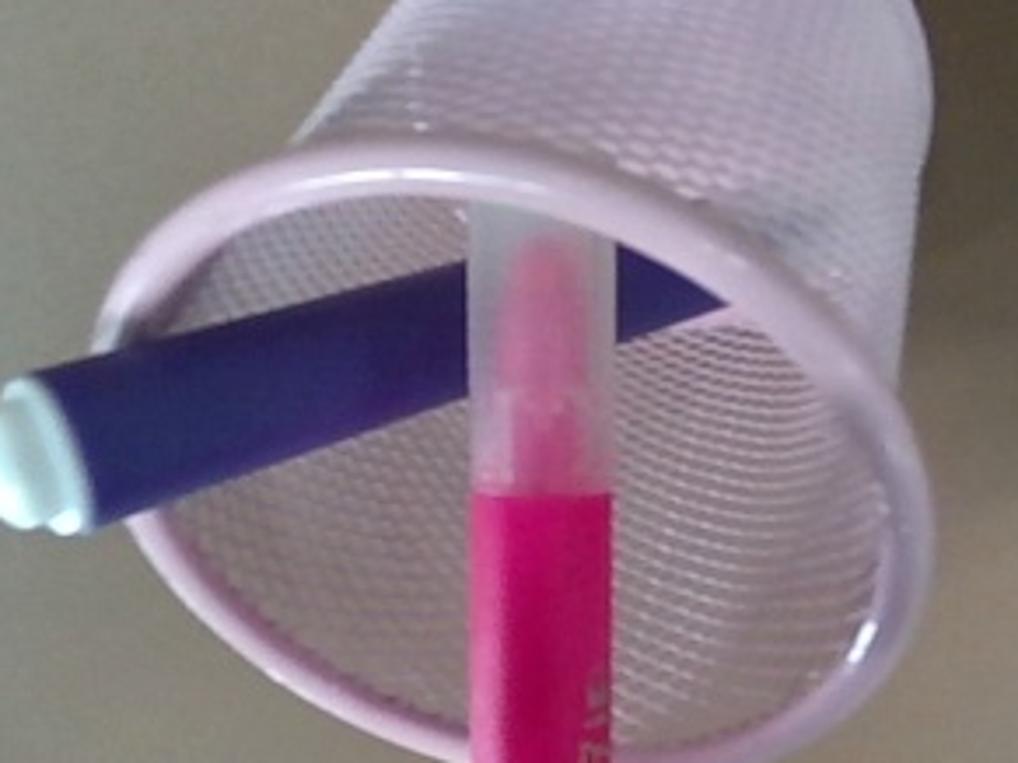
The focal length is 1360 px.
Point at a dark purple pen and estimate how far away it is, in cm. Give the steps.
Pixel: (264, 383)
Edges: (205, 331), (246, 472)
Size in pixels = √((246 − 205)² + (472 − 331)²) = 147 px
Real size ≈ 1.4 cm
Distance = focal length × real size ÷ size in pixels = 1360 × 1.4 ÷ 147 = 13.0 cm
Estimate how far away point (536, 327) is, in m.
0.126
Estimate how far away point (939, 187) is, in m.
0.211
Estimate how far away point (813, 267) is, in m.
0.125
